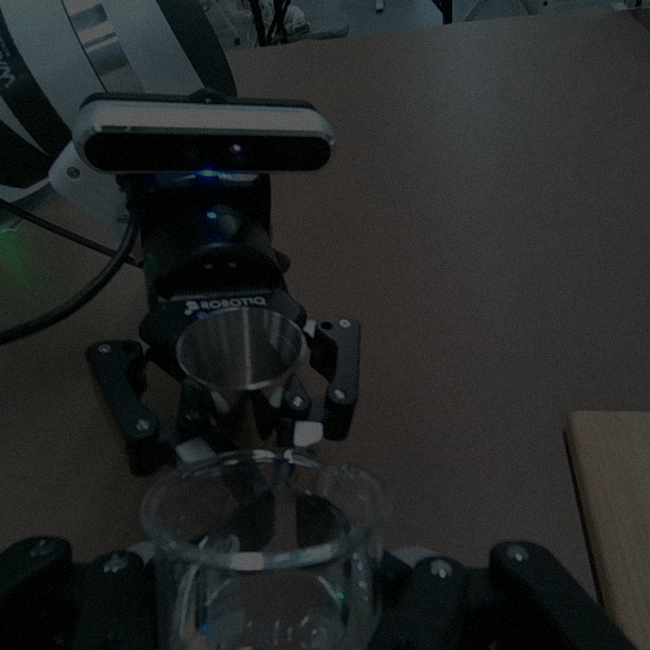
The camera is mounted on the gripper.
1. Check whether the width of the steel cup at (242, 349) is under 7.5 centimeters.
Yep.
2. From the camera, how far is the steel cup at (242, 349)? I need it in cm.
Somewhere near 21.1 centimeters.
